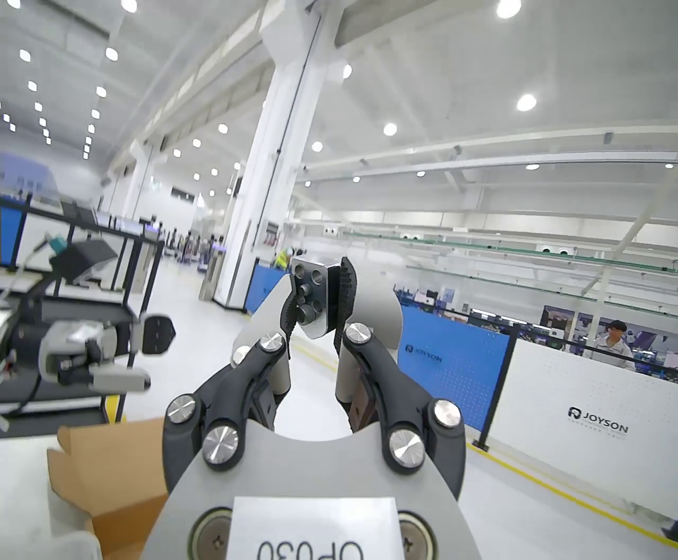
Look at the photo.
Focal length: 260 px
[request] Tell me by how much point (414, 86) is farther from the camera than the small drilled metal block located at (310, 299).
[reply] 349 centimetres.
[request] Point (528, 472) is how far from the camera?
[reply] Around 197 centimetres.
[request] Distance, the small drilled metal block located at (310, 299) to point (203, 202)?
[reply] That's roughly 669 centimetres.
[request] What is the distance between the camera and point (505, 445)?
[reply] Approximately 219 centimetres.
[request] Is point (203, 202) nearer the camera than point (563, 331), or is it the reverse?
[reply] Point (563, 331) sits closer.
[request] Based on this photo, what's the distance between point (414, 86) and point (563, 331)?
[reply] Approximately 386 centimetres.
